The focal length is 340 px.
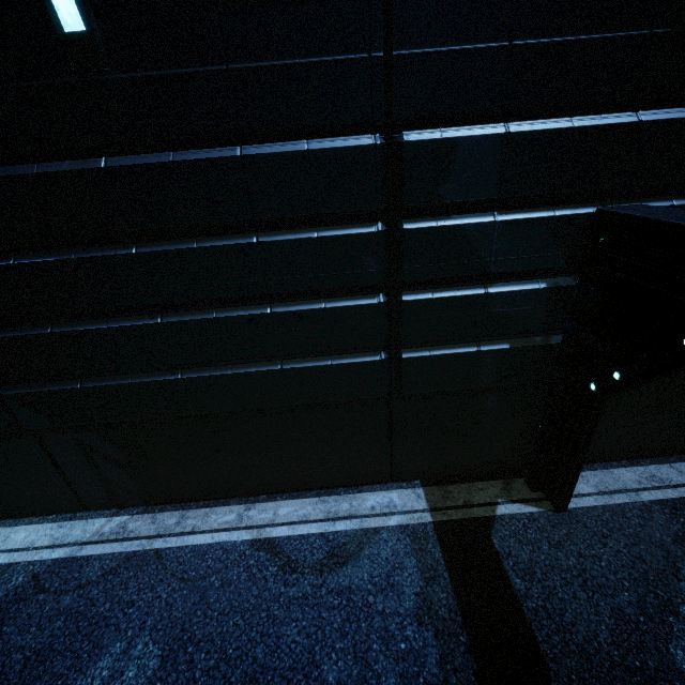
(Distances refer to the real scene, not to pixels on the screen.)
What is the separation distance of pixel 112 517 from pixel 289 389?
463 centimetres

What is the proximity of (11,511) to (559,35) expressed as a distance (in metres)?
11.2

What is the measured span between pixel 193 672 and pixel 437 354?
211 inches

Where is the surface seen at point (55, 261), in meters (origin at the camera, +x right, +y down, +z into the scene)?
(-3.55, -1.00, 4.23)

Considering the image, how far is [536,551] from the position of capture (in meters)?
5.45

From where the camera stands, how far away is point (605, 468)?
671 cm

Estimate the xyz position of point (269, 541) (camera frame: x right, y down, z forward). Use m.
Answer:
(-1.27, 3.44, 5.94)

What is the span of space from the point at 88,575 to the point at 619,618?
8.01 metres

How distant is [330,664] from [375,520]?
2086 millimetres

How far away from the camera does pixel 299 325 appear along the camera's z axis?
482 centimetres

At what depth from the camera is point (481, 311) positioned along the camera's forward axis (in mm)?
4867

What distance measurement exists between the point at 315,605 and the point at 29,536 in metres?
5.58

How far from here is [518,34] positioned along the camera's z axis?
3598 mm

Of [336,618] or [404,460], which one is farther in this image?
[404,460]

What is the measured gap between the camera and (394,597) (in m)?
5.04

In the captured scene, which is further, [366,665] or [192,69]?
[366,665]

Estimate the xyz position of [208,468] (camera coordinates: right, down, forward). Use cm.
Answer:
(-248, 232, 633)

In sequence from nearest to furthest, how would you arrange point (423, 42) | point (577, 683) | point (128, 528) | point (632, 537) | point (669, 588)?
point (423, 42) < point (577, 683) < point (669, 588) < point (632, 537) < point (128, 528)

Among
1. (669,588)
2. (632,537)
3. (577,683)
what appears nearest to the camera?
(577,683)

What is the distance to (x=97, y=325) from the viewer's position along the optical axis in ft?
15.4

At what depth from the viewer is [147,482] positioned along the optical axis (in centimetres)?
641

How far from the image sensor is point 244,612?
16.5 ft

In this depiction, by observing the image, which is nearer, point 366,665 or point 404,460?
point 366,665
